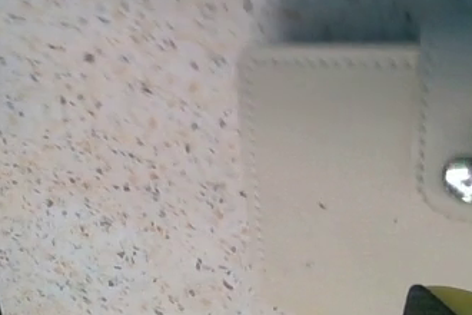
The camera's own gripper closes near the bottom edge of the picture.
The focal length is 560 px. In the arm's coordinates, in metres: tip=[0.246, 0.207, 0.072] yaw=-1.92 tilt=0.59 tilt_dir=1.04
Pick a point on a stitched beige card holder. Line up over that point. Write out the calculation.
Stitched beige card holder: at (355, 129)
Going straight down, the gripper lands at: (327, 179)
Offset right in the image ≈ 0.006 m
Offset up in the image ≈ 0.015 m
Image right, in the arm's axes = (cos(yaw), sin(yaw)) = (cos(-1.92), sin(-1.92)) = (-0.342, -0.940)
Image up, in the arm's axes = (-sin(yaw), cos(yaw)) = (0.940, -0.342)
Move = offset right * image right + offset up * image up = 0.006 * (-0.342, -0.940) + 0.015 * (0.940, -0.342) = (0.012, -0.011) m
Goal = tip + move = (0.246, 0.207) + (0.012, -0.011) = (0.258, 0.196) m
Distance to move = sqrt(0.012^2 + (-0.011)^2) = 0.016 m
Already lined up (within 0.02 m)? 0.016 < 0.02, so yes
